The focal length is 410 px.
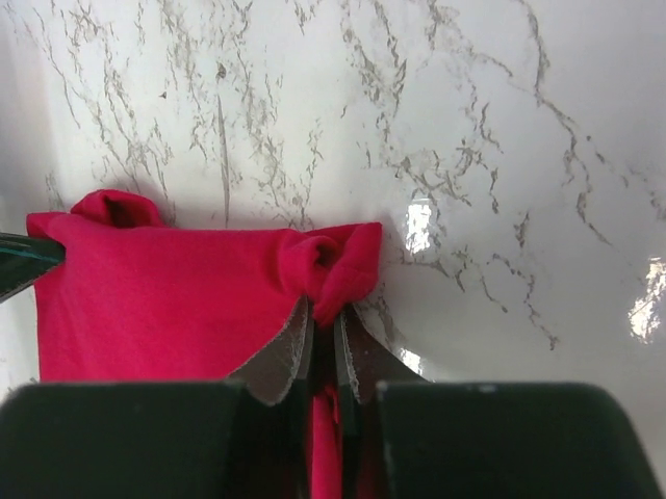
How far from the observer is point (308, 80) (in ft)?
0.466

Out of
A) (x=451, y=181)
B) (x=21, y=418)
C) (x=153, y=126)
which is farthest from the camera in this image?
(x=153, y=126)

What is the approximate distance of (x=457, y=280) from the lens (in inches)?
5.07

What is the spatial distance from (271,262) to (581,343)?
105 millimetres

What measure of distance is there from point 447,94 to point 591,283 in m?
0.066

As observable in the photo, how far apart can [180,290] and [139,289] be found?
0.027 metres

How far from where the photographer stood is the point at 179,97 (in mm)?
177

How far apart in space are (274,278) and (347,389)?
0.293ft

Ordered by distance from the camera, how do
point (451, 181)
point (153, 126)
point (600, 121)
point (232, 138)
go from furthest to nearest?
1. point (153, 126)
2. point (232, 138)
3. point (451, 181)
4. point (600, 121)

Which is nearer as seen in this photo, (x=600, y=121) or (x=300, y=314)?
(x=600, y=121)

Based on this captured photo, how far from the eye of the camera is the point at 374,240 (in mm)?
137

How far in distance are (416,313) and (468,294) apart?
0.76 inches

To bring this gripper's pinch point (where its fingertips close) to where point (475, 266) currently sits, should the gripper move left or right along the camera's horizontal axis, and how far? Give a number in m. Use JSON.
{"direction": "right", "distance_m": 0.046}

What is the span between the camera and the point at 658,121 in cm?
9.5

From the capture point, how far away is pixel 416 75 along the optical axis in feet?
0.401

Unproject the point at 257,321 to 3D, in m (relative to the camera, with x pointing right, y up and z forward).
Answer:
(-0.030, -0.029, 0.167)

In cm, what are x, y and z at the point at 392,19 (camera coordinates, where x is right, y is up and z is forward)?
(1.9, 7.0, 12.3)

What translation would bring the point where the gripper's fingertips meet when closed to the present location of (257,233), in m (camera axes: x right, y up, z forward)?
(-0.027, 0.027, 0.012)

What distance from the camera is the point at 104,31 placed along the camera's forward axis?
19.4 cm

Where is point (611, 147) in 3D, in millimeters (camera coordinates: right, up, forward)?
(70, 26, 101)

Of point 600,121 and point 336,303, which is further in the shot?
point 336,303

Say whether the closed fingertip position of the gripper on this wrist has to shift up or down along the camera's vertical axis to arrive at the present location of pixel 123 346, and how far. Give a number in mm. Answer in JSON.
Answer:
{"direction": "down", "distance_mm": 30}

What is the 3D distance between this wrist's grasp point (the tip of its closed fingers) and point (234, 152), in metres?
0.074

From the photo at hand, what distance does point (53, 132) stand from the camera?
0.782 feet

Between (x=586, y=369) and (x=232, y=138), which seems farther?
(x=232, y=138)

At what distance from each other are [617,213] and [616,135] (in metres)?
0.020

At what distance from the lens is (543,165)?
11.0cm
